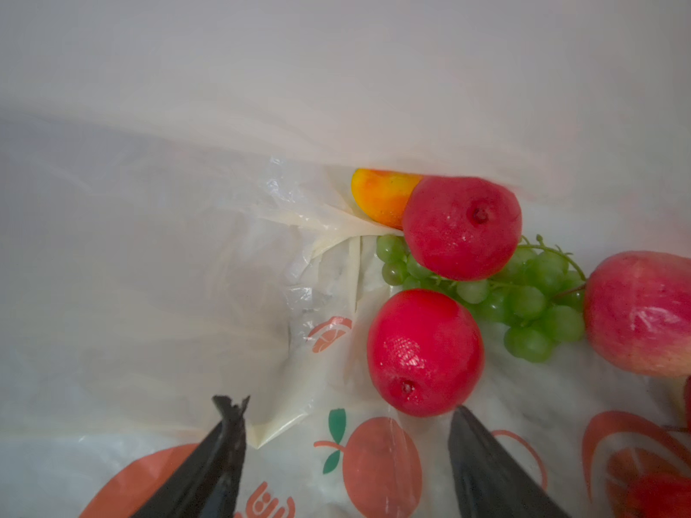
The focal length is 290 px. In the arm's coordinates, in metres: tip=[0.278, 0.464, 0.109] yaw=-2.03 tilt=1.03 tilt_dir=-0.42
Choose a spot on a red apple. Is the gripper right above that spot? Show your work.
Red apple: at (658, 308)
Going straight down, the gripper lands at: (358, 437)
Gap right in the picture: about 0.144 m
Gap up in the picture: about 0.048 m
Picture right, in the arm's axes = (cos(yaw), sin(yaw)) = (cos(-2.03), sin(-2.03)) = (-0.443, -0.896)
Picture up, in the arm's axes = (-sin(yaw), cos(yaw)) = (0.896, -0.443)
Move = gap right * picture right + gap up * picture up = 0.144 * (-0.443, -0.896) + 0.048 * (0.896, -0.443) = (-0.021, -0.150) m
Target = tip + move = (0.278, 0.464) + (-0.021, -0.150) = (0.257, 0.314) m
Distance to move = sqrt((-0.021)^2 + (-0.150)^2) = 0.151 m
Lined up (within 0.02 m)? 0.151 >= 0.02, so no
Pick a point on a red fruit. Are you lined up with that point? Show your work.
Red fruit: at (463, 214)
Going straight down, the gripper lands at: (358, 437)
Gap right in the picture: about 0.052 m
Gap up in the picture: about 0.080 m
Picture right, in the arm's axes = (cos(yaw), sin(yaw)) = (cos(-2.03), sin(-2.03)) = (-0.443, -0.896)
Picture up, in the arm's axes = (-sin(yaw), cos(yaw)) = (0.896, -0.443)
Move = gap right * picture right + gap up * picture up = 0.052 * (-0.443, -0.896) + 0.080 * (0.896, -0.443) = (0.049, -0.082) m
Target = tip + move = (0.278, 0.464) + (0.049, -0.082) = (0.327, 0.382) m
Distance to move = sqrt(0.049^2 + (-0.082)^2) = 0.096 m
Lined up (within 0.02 m)? 0.096 >= 0.02, so no
